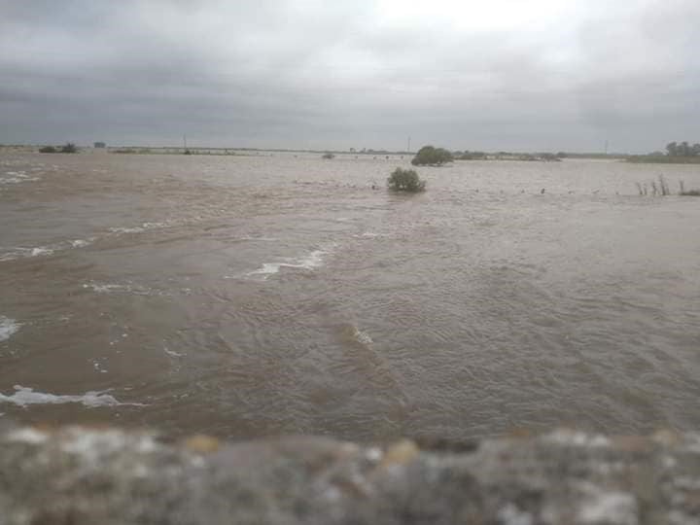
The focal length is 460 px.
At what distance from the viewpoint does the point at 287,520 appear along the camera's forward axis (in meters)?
1.03

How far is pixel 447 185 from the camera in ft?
150

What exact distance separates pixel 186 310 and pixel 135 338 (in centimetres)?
139

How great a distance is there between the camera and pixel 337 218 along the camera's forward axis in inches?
878

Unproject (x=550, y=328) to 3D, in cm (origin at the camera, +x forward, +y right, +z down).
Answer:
(817, 357, 117)

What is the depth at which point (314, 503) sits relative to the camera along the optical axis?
1062 mm

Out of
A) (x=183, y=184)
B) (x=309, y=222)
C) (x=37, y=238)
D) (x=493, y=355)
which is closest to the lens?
(x=493, y=355)

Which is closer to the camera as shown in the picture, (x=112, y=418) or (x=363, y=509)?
(x=363, y=509)

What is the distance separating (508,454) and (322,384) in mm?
5084

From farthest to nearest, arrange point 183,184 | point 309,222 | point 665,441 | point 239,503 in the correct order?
point 183,184 > point 309,222 > point 665,441 > point 239,503

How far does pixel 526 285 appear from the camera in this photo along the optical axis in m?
10.9

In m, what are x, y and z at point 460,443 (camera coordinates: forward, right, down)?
(1.23, 0.29, 0.48)

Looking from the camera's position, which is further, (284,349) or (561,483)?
(284,349)

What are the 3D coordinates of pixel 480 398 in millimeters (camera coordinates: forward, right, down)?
(5848, 1663, 1725)

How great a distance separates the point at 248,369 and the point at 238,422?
4.16 ft

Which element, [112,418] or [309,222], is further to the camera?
[309,222]

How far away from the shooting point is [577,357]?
7020 mm

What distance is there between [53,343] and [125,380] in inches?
69.5

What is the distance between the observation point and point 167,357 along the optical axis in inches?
264

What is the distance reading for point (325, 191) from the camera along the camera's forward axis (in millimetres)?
37000

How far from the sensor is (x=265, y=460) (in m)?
1.16

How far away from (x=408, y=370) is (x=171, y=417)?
124 inches

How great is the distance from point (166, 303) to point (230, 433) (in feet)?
15.0
